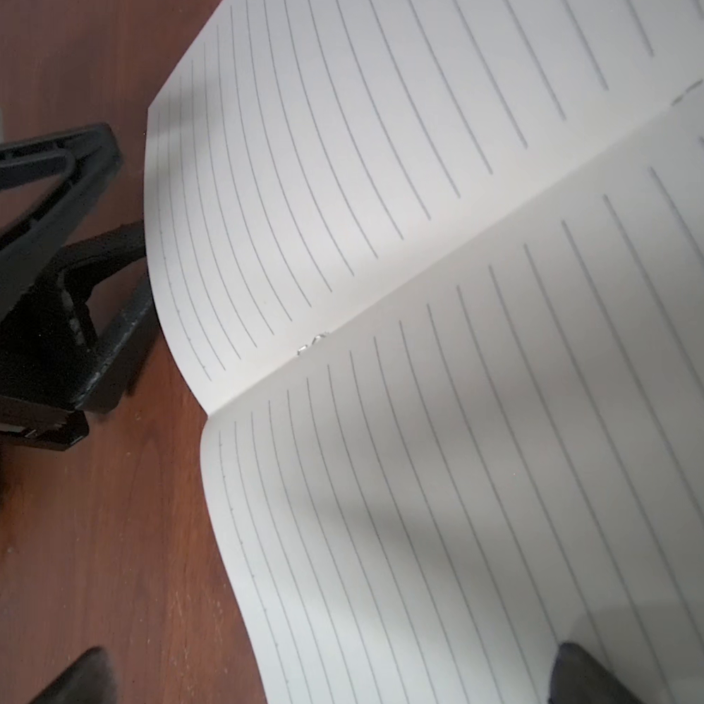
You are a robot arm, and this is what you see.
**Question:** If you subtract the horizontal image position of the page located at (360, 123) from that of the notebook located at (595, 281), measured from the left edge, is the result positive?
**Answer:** yes

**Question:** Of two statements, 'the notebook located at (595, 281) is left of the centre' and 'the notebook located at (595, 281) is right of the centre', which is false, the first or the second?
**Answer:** the first

